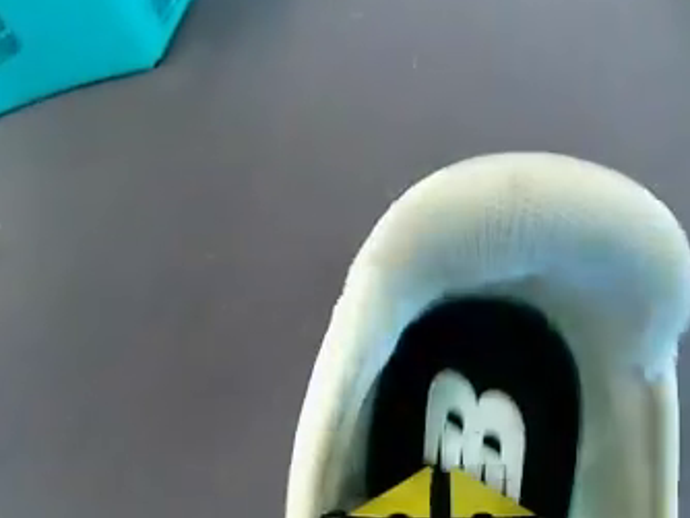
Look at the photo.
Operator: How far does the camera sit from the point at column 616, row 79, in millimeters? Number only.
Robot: 179
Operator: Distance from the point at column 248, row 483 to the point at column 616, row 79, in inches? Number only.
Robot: 9.9
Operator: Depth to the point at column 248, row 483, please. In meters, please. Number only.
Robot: 0.147
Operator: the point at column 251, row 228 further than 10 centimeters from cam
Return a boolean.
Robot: True
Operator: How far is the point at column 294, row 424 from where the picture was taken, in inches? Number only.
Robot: 5.9
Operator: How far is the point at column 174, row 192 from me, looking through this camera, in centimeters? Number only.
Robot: 18.5
